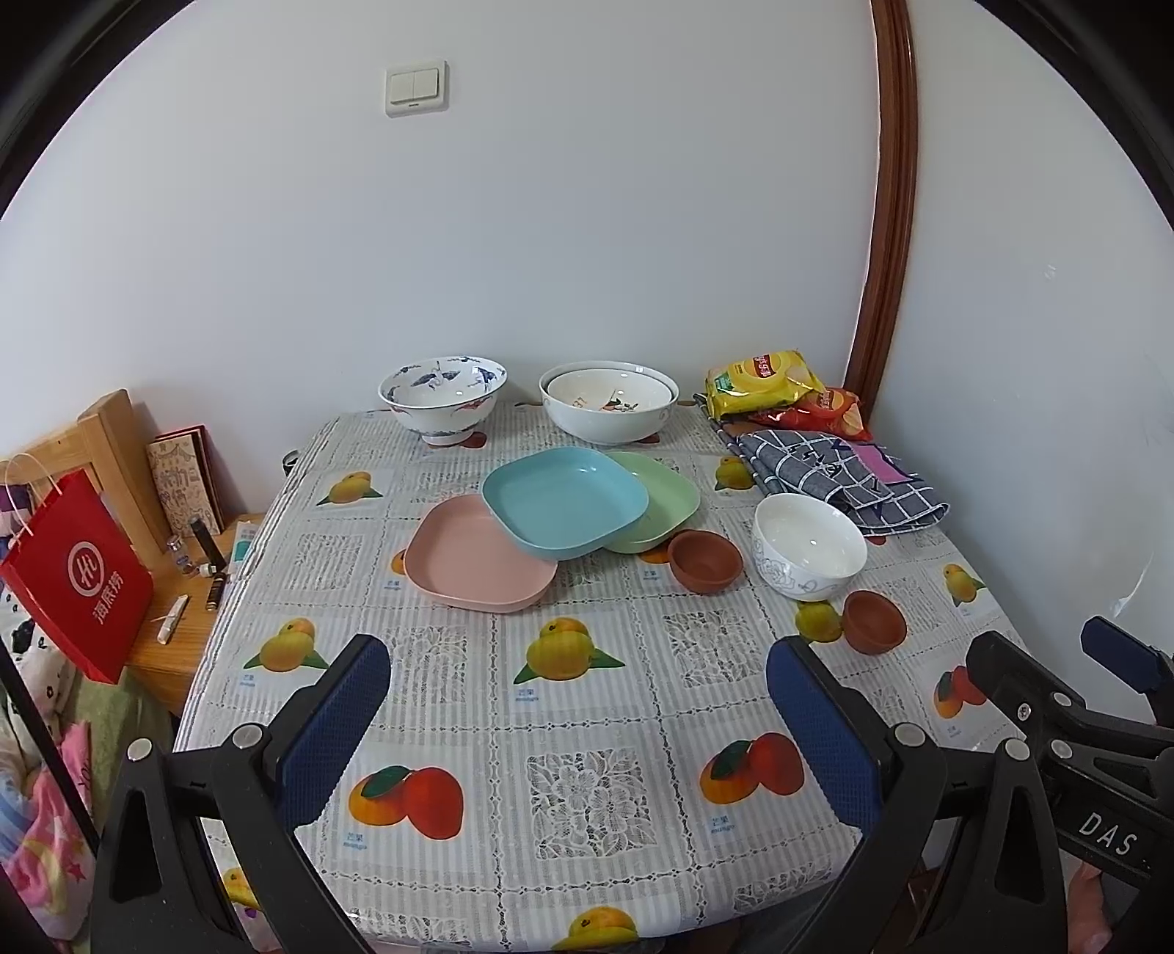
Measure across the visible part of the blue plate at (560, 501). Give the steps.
Real size ≈ 13.4 cm
Opposite edges: (506, 529), (626, 468)
Apparent size = √((626 - 506)² + (529 - 468)²) = 135 px
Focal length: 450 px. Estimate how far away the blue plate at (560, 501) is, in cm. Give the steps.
Distance from the camera = focal length · real size / apparent size = 450 · 13.4 / 135 = 44.7 cm
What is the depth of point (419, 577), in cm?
38.9
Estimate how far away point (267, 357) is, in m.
0.60
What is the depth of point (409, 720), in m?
0.29
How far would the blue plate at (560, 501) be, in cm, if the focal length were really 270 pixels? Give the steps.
Distance from the camera = focal length · real size / apparent size = 270 · 13.4 / 135 = 26.8 cm
